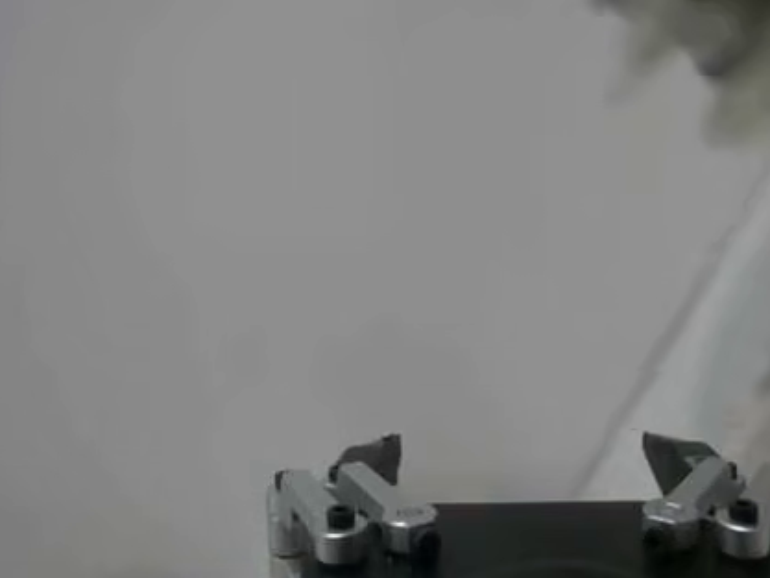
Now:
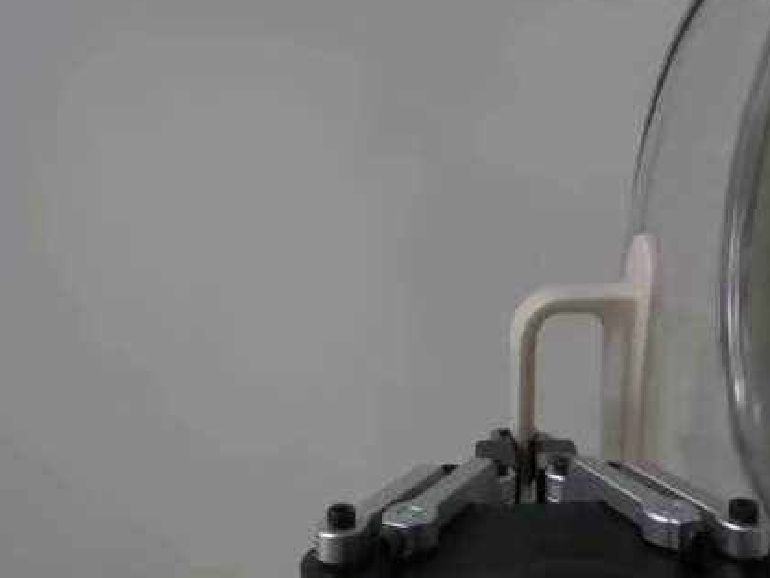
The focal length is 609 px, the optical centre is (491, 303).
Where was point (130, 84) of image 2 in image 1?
out of view
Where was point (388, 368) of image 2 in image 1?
[337, 58]
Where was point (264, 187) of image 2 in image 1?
out of view
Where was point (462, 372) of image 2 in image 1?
[401, 85]
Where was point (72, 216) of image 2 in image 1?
out of view
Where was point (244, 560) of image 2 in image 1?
[146, 200]
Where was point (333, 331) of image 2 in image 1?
[300, 6]
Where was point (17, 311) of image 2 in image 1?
out of view
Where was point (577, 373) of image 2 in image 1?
[501, 123]
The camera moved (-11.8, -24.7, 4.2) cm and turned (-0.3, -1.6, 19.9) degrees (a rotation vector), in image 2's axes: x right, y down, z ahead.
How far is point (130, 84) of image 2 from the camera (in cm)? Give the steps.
Same point in image 1: out of view, so can't triangulate
Depth ≈ 53.7 cm
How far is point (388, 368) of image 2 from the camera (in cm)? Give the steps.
Same point in image 1: (337, 58)
Lens distortion: small
Without the rotation = (337, 58) rotated by (0.3, 1.6, -19.9) degrees = (280, 120)
Parallax in y = 120 - 368 = -248 px
Pixels from centre = 120 - 303 = -183 px
Depth = (focal length × move down - pixels from centre × move ahead) / parallax = (609 × (-24.7) - (-183) × 4.2) / (-248) = (-15042.3 - (-768.6)) / (-248) = -14273.7 / (-248) = 57.6 cm
